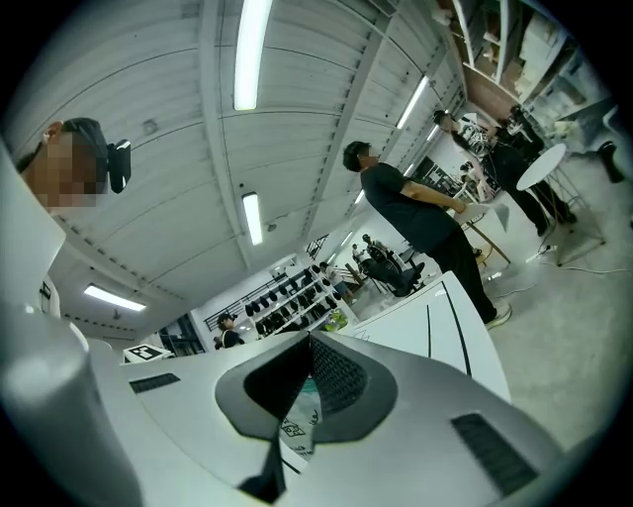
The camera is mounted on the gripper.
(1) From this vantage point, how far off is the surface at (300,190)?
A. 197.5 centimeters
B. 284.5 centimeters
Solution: B.
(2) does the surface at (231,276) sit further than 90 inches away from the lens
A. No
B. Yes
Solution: B.
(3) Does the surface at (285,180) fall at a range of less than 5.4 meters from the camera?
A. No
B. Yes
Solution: B.
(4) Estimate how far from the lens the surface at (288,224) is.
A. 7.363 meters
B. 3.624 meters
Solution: B.
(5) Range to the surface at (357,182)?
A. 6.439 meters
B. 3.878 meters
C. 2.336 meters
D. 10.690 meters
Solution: B.
